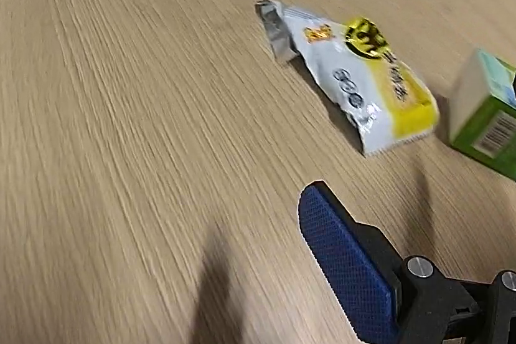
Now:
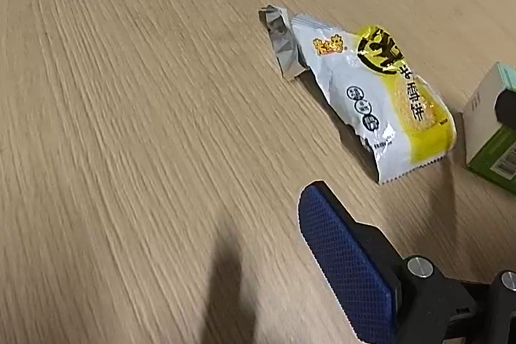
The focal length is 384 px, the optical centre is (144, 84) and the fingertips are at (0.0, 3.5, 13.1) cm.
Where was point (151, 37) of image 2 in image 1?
[156, 26]
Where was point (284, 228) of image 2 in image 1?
[276, 192]
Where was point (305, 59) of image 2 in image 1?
[296, 46]
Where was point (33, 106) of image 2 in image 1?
[51, 85]
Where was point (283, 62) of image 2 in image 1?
[276, 48]
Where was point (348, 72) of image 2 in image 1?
[336, 57]
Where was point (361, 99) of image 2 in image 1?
[347, 80]
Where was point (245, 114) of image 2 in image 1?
[241, 92]
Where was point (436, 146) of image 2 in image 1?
[418, 124]
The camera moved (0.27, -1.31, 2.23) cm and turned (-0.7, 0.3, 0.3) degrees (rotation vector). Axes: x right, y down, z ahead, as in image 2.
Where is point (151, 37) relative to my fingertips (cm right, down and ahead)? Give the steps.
In image 1: (156, 26)
Lens distortion: small
Without the rotation = (156, 26) rotated by (0.7, -0.3, -0.3) degrees = (154, 21)
Shift in y = 21 - 37 = -16 px
Pixels from centre = 21 - 84 = -63 px
Depth = (focal length * move down - pixels from centre * move ahead) / shift = (384 * (-1.31) - (-63) * 2.23) / (-16) = (-503.04 - (-140.49)) / (-16) = -362.55 / (-16) = 22.7 cm
Right of the camera = (x - centre x) * depth / focal length = (151 - 144) * 22.7 / 384 = 0.4 cm
Down from the camera = (y - centre y) * depth / focal length = (37 - 84) * 22.7 / 384 = -2.8 cm
Offset = (right, down, depth) - fingertips = (0.4, -2.8, 22.7) - (0.0, 3.5, 13.1) = (0.4, -6.3, 9.6) cm
Would the fingertips close on that exact spot? no
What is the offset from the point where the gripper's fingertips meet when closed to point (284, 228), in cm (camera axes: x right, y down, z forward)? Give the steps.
In image 1: (276, 192)
Lens distortion: too large to triangulate
Estimated depth: about 14.5 cm
Right of the camera: about 5.9 cm
Down from the camera: about 6.0 cm
Offset = (right, down, depth) - fingertips = (5.9, 6.0, 14.5) - (0.0, 3.5, 13.1) = (5.9, 2.5, 1.4) cm
Would the fingertips close on that exact spot? no
